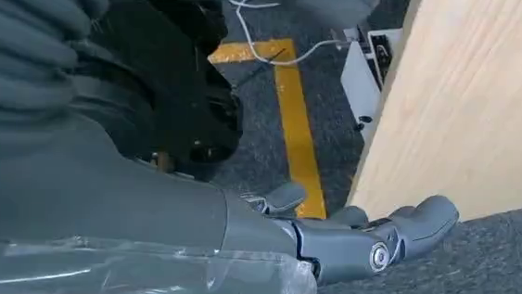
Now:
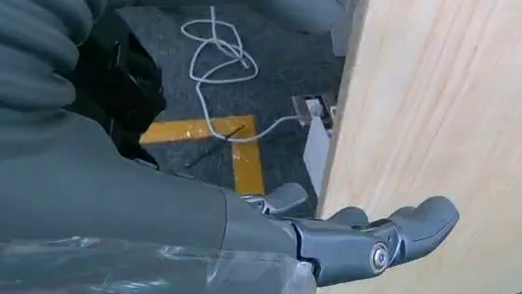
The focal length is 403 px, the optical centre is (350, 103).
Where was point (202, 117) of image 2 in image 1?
[245, 40]
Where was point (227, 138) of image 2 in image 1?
[269, 61]
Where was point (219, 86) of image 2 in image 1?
[258, 10]
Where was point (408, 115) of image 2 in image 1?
[459, 48]
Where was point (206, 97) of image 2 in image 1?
[246, 21]
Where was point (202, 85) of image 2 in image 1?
[242, 10]
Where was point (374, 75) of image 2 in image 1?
[434, 14]
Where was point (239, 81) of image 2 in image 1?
[277, 5]
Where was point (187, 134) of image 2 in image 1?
[232, 57]
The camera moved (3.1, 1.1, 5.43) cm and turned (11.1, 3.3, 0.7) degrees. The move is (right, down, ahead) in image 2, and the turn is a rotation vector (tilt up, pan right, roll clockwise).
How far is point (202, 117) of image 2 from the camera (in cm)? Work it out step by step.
Same point in image 1: (245, 40)
Lens distortion: small
Corrected for the turn = (245, 40) rotated by (-11.1, -3.3, -0.7) degrees = (221, 120)
Shift in x = 221 - 202 = 19 px
Pixels from centre = 221 - 350 = -129 px
Depth = (focal length * move right - pixels from centre * move ahead) / shift = (403 * 3.1 - (-129) * 5.43) / 19 = (1249.3 - (-700.47)) / 19 = 1949.77 / 19 = 102.6 cm
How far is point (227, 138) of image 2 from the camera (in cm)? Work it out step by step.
Same point in image 1: (269, 61)
Lens distortion: small
Corrected for the turn = (269, 61) rotated by (-11.1, -3.3, -0.7) degrees = (245, 140)
Shift in x = 245 - 227 = 18 px
Pixels from centre = 245 - 350 = -105 px
Depth = (focal length * move right - pixels from centre * move ahead) / shift = (403 * 3.1 - (-105) * 5.43) / 18 = (1249.3 - (-570.15)) / 18 = 1819.45 / 18 = 101.1 cm
